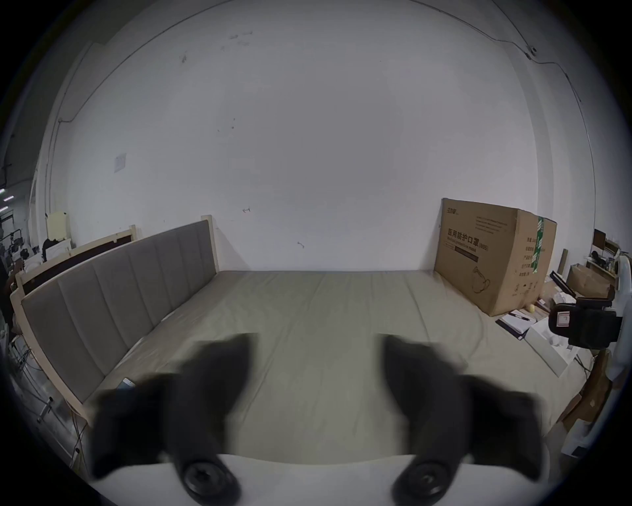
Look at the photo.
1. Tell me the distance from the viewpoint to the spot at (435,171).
roughly 37.4 inches
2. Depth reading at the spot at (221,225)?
roughly 43.4 inches
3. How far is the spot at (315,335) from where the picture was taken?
roughly 23.5 inches
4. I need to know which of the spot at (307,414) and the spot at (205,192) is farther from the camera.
the spot at (205,192)
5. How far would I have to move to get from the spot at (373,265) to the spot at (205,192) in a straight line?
roughly 46.7 inches
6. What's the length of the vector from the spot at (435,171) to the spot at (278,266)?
roughly 46.2 inches
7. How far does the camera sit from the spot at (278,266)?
roughly 46.1 inches
